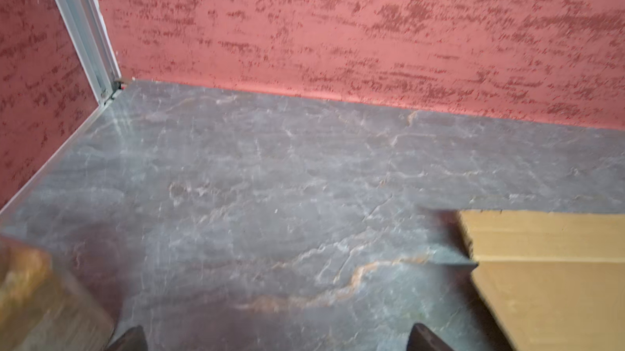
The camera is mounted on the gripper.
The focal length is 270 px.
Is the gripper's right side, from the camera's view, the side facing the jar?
no

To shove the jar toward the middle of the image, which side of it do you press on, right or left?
left

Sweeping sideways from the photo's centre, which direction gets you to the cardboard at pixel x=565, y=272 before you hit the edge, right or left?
right

